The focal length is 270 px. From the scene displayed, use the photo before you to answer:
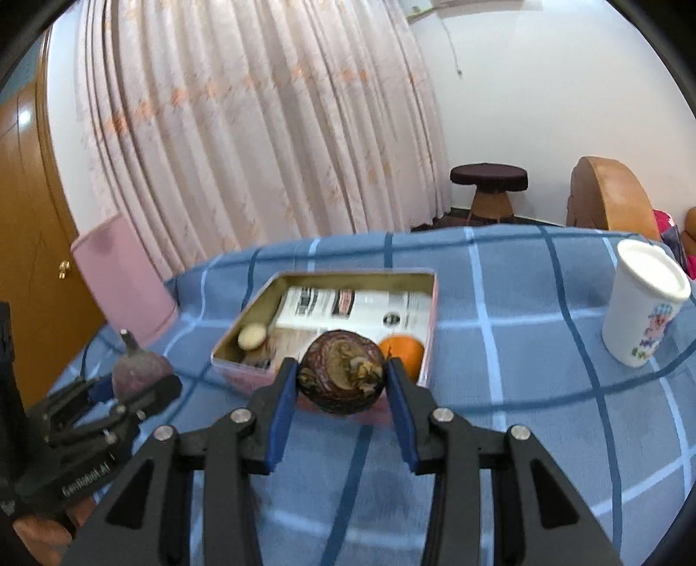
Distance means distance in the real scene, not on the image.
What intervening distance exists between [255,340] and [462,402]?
20.8cm

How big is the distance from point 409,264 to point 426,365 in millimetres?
159

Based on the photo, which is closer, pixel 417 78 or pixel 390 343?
pixel 390 343

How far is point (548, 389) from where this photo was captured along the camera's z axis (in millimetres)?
165

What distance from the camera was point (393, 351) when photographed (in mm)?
206

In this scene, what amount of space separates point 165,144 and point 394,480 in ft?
4.002

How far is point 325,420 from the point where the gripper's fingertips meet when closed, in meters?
0.106

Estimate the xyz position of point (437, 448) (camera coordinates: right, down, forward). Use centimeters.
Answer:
(2.9, 4.4, 6.6)

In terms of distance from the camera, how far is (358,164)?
4.805 ft

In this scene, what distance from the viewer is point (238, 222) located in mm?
1116

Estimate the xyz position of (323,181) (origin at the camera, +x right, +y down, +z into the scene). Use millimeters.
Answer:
(-87, -615, 1313)

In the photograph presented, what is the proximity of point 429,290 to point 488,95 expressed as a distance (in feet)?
7.777

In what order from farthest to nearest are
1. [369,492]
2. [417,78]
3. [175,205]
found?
[417,78]
[175,205]
[369,492]

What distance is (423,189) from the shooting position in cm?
201.3

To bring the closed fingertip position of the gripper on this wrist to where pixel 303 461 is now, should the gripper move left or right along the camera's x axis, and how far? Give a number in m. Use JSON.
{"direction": "left", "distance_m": 0.029}

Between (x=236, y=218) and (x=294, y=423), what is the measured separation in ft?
3.606

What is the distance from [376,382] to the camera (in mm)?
108

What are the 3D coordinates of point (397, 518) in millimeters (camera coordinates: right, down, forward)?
(38, 143, 126)

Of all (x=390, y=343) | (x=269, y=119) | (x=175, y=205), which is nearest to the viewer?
(x=390, y=343)

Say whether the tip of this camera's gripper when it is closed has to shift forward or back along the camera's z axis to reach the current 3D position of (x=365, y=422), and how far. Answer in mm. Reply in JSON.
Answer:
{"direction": "forward", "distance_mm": 66}

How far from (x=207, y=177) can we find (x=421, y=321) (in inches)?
41.07

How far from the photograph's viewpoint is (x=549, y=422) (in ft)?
0.464

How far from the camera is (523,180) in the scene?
4.609 feet

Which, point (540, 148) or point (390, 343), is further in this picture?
point (540, 148)

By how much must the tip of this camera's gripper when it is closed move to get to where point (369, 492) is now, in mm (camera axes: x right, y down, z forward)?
(19, 98, 19)

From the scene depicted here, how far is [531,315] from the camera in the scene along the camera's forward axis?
0.771ft

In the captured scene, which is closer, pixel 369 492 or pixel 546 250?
pixel 369 492
